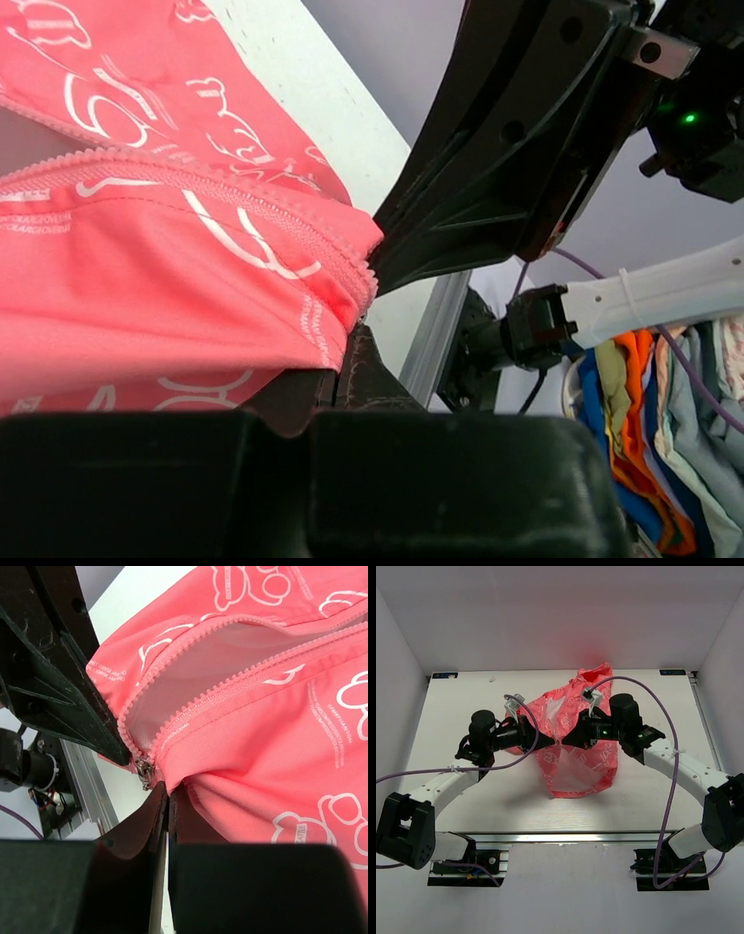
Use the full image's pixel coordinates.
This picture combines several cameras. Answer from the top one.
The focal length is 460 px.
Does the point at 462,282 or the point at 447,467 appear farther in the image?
the point at 462,282

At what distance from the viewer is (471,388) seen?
56.3cm

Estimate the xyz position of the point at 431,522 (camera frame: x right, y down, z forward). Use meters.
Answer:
(0.004, 0.016, 0.029)

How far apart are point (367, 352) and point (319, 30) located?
636 mm

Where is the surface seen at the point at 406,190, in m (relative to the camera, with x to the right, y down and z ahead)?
(0.016, -0.034, 0.165)

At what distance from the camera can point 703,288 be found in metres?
0.418

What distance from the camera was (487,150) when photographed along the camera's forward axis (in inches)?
6.08

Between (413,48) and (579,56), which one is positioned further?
(413,48)

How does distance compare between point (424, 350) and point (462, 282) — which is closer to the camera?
point (424, 350)

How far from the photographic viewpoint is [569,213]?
0.185 metres

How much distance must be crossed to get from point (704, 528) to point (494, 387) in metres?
0.427

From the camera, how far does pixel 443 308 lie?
0.590 m

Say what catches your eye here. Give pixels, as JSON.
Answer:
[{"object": "zipper teeth", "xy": [231, 185]}, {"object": "jacket", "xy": [152, 268]}]

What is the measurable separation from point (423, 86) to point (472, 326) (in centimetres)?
37.9

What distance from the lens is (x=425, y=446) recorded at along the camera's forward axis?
0.032 meters

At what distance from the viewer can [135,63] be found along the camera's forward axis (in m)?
0.295

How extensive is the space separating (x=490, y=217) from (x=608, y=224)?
25.59 inches

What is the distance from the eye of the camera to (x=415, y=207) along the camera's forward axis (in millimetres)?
163
